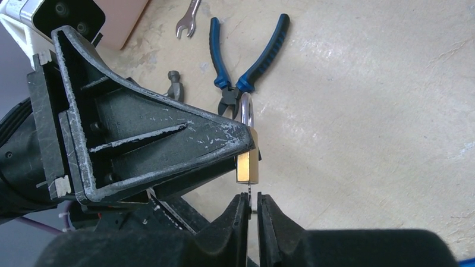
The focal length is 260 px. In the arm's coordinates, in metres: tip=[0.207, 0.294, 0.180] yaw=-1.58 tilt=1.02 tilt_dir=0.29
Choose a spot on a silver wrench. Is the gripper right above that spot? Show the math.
Silver wrench: pixel (189, 18)
Spot straight below the gripper: (316, 187)
Error right in the image ≈ -0.188 m
Error up in the image ≈ 0.260 m
Image right, in the arm's axes = (cos(yaw), sin(yaw)) = (cos(-1.58), sin(-1.58)) = (-0.009, -1.000)
Image up, in the arm's axes = (-sin(yaw), cos(yaw)) = (1.000, -0.009)
Move = error right × image right + error up × image up = -0.188 × (-0.009, -1.000) + 0.260 × (1.000, -0.009) = (0.262, 0.186) m
Goal = tip + move = (0.207, 0.294) + (0.262, 0.186) = (0.469, 0.480) m
Distance to move = √(0.262² + 0.186²) = 0.321 m
Lined up (within 0.02 m)? 0.321 ≥ 0.02, so no
